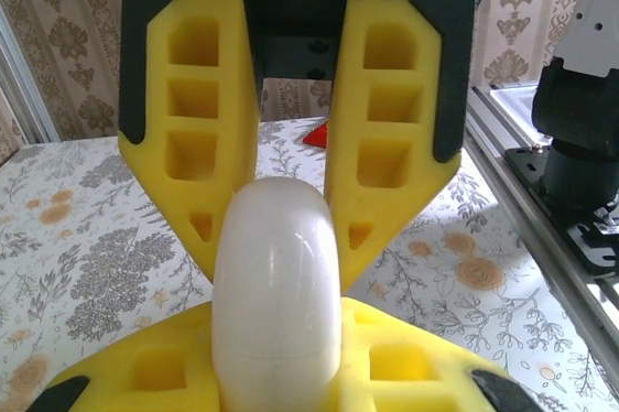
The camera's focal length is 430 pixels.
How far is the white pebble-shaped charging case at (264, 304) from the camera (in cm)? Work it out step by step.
Real span ≈ 1.9 cm
Edges: (212, 304), (340, 304)
Span in the image = 340 − 212 = 128 px
Distance = focal length × real span / span in the image = 430 × 1.9 / 128 = 6.4 cm
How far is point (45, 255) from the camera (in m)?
0.484
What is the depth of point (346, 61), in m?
0.087
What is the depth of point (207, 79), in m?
0.089
